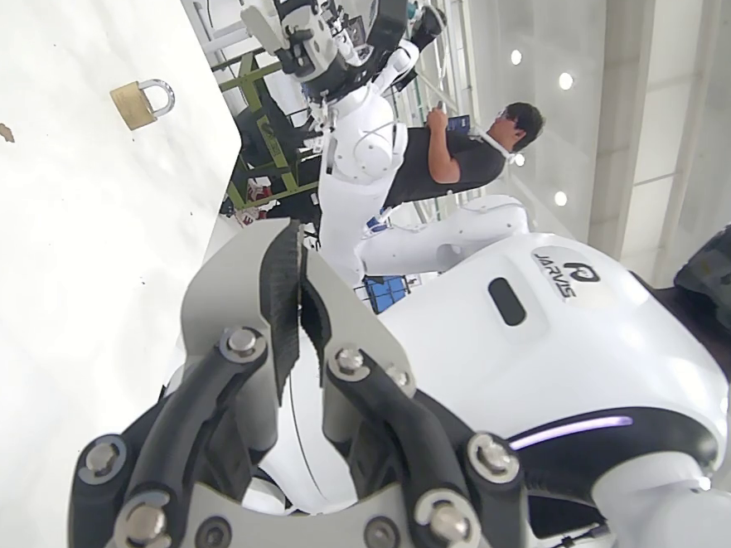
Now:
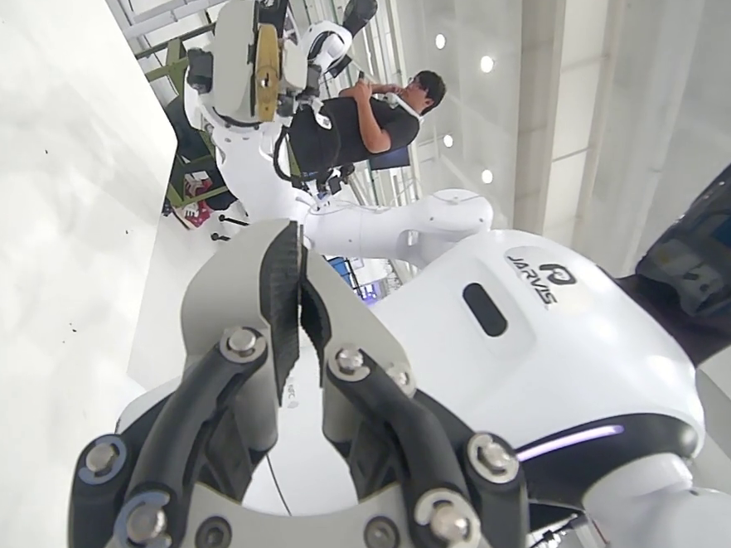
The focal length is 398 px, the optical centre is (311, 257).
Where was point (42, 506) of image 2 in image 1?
[102, 407]
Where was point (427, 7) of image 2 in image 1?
[503, 23]
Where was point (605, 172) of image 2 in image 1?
[693, 199]
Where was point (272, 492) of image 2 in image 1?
[293, 450]
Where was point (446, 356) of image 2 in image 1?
[464, 341]
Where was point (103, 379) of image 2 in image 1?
[159, 325]
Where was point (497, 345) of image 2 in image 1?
[514, 333]
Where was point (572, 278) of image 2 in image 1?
[595, 277]
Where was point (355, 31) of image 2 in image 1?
[422, 46]
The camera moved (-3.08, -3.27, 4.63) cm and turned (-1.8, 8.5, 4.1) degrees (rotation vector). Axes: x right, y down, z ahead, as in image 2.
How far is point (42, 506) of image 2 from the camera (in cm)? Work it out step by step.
Match in image 1: (102, 407)
Lens distortion: too large to triangulate
Estimated depth: about 22.9 cm
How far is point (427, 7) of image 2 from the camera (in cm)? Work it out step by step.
Match in image 1: (503, 23)
Lens distortion: too large to triangulate
Estimated depth: about 508.5 cm
